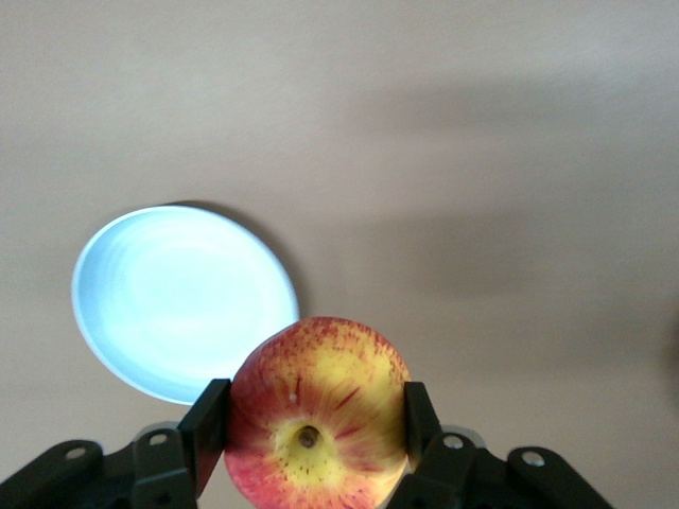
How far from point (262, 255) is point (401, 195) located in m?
0.13

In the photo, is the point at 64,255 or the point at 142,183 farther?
the point at 64,255

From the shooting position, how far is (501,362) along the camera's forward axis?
40.0cm

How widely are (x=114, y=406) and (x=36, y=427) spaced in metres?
0.10

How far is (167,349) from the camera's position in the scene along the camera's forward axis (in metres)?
0.40

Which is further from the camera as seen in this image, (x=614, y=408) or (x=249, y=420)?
(x=614, y=408)

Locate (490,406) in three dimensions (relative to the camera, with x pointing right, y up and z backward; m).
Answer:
(0.151, -0.151, -0.419)

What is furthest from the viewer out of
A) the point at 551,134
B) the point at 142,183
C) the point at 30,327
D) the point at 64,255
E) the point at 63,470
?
the point at 30,327

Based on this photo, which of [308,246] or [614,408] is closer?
[308,246]

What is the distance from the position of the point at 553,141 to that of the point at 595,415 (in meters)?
0.28

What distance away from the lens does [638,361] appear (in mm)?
394

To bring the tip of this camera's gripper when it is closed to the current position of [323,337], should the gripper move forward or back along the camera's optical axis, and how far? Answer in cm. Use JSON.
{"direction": "back", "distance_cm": 1.9}

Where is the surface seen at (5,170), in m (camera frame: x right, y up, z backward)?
(-0.289, 0.076, -0.349)

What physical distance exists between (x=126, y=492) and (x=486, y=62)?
33.4 cm

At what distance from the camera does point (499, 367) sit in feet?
1.32

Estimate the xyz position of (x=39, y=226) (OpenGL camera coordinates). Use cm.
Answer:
(-27.3, 2.9, -36.7)

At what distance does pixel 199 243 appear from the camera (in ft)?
1.18

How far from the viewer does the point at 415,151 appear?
33.3 cm

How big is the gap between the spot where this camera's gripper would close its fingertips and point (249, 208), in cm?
22.8

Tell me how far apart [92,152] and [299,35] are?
0.20 meters

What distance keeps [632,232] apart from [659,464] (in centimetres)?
27.4

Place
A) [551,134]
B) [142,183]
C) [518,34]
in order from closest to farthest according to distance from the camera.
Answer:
[518,34] → [551,134] → [142,183]

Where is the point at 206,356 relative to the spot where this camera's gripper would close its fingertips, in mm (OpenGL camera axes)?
(-123, -33, -236)

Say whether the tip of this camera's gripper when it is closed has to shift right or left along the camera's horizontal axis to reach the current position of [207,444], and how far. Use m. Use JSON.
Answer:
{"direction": "left", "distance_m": 0.033}

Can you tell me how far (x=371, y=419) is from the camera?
0.13 metres

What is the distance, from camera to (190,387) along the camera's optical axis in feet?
1.32

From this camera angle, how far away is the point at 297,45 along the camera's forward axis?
0.31 meters
